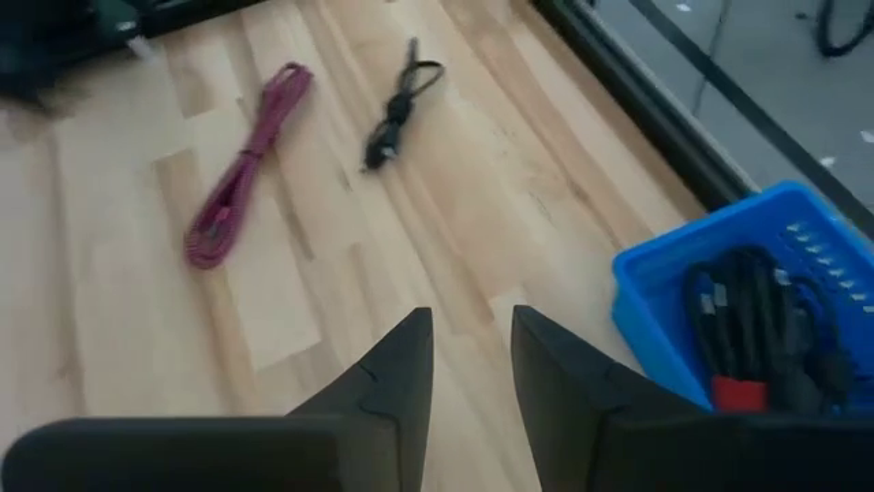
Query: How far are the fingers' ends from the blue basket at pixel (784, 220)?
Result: Looks like 21.2 cm.
